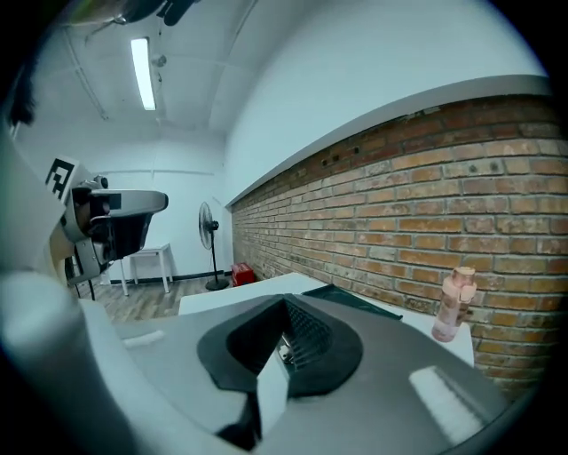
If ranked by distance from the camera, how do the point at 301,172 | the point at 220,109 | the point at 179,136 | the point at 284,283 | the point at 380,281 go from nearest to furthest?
the point at 380,281 → the point at 284,283 → the point at 301,172 → the point at 220,109 → the point at 179,136

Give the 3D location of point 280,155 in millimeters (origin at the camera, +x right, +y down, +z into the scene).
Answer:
(-30, -497, 861)

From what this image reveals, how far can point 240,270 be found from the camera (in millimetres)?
1548

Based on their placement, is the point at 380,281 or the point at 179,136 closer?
the point at 380,281

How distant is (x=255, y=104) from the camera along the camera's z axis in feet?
4.134

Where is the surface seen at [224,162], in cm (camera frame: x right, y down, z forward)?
(-138.3, -151.4, 276.5)

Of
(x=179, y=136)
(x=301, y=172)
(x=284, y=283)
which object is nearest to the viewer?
(x=284, y=283)

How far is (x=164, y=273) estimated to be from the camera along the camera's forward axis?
174.1 cm

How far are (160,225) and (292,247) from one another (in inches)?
108.61

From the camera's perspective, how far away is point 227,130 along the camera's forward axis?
260.5 cm

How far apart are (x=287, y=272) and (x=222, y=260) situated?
7.411 ft

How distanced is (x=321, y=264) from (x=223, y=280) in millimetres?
2415

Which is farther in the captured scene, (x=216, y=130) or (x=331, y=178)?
(x=216, y=130)

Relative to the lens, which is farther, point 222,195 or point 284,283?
point 222,195

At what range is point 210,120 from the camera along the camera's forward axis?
218.8cm

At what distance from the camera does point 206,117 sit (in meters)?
2.161

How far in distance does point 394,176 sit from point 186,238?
3175 millimetres

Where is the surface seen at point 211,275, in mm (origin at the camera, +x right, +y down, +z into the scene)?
(-1601, 1035, 2675)

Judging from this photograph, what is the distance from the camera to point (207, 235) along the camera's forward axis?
89.63 inches

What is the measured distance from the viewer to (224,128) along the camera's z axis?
2.535 meters

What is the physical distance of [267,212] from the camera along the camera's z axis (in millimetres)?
1360

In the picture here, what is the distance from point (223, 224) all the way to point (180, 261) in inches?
47.43

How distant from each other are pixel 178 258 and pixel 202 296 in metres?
2.587
